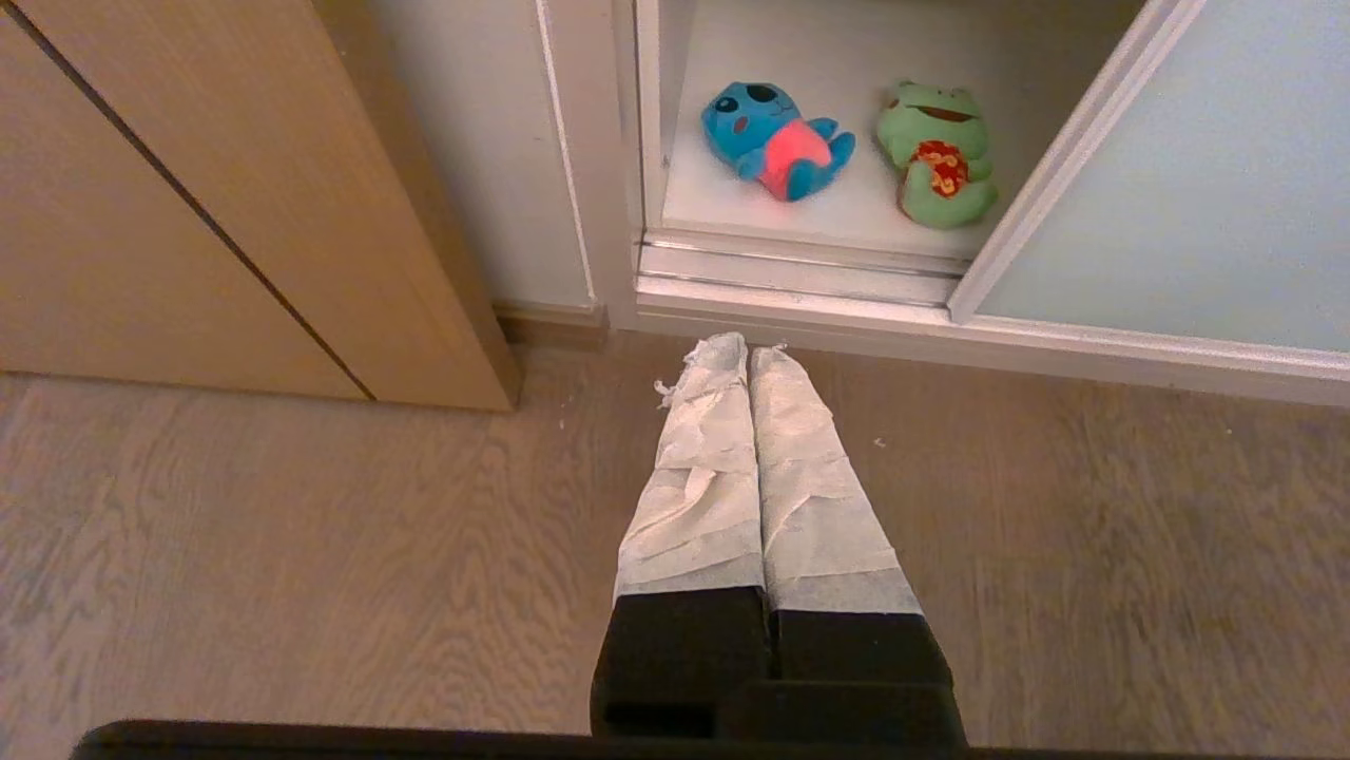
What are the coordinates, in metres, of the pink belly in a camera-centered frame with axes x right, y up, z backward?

(0.137, 0.281, -0.778)

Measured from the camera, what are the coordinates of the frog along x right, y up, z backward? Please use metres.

(0.299, 0.312, -0.792)

